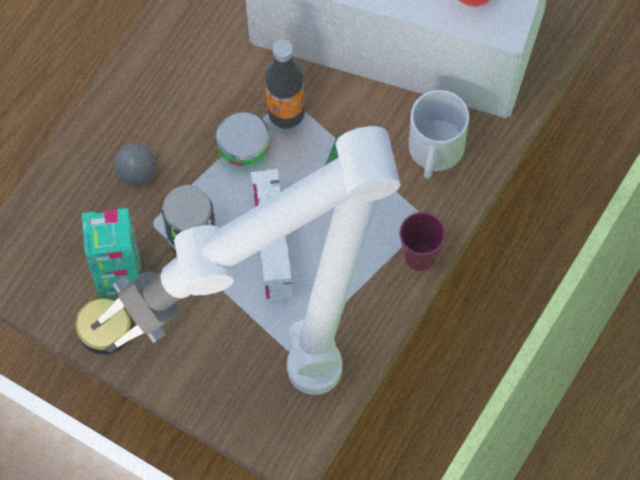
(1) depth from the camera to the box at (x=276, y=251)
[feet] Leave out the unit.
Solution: 10
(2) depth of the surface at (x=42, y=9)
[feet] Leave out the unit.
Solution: 13
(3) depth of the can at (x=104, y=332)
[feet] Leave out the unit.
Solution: 10
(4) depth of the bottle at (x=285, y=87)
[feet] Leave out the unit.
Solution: 11
